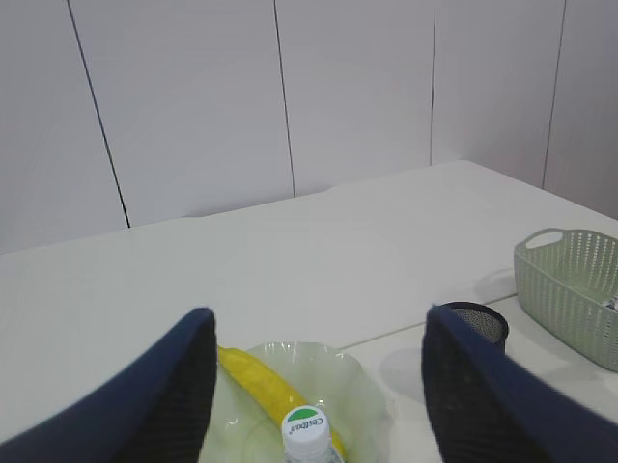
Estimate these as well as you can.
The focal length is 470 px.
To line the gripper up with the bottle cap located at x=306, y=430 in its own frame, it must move 17.4 cm down.
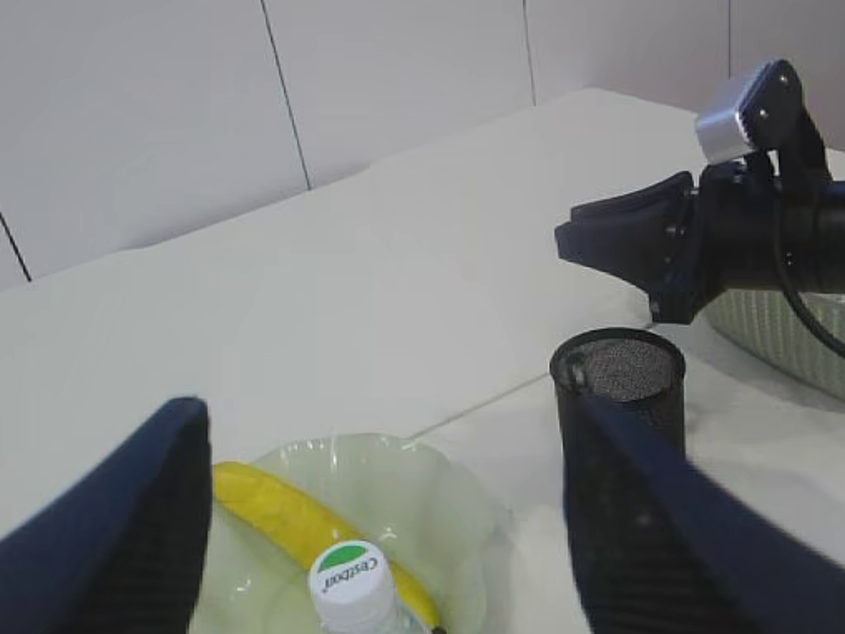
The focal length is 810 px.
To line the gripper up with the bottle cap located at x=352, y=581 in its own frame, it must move 16.3 cm down.
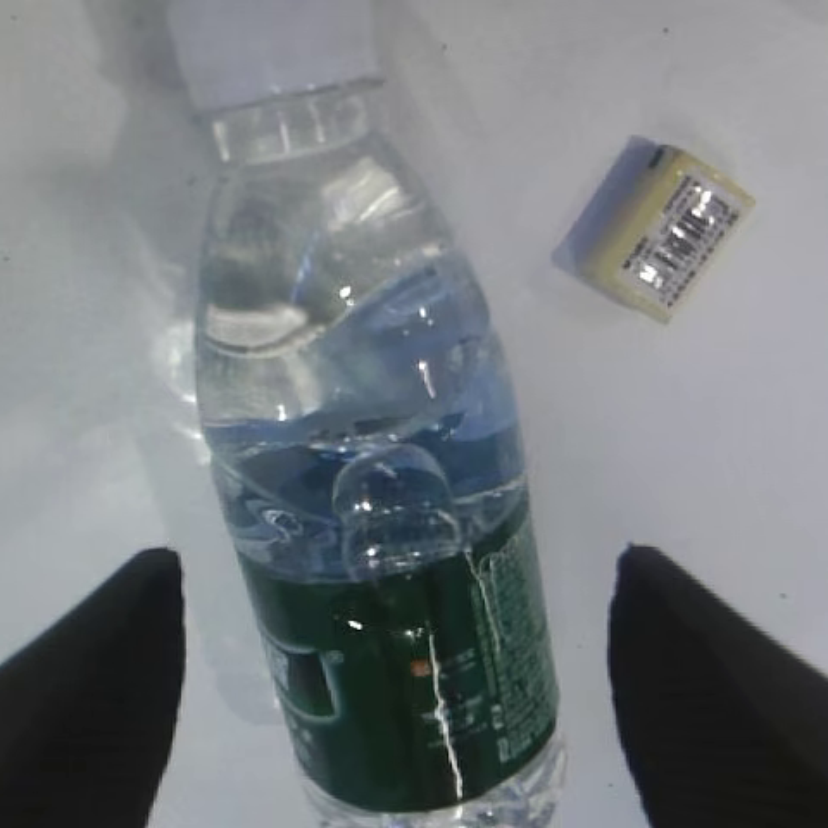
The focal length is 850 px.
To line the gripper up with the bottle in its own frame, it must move 1.3 cm up.
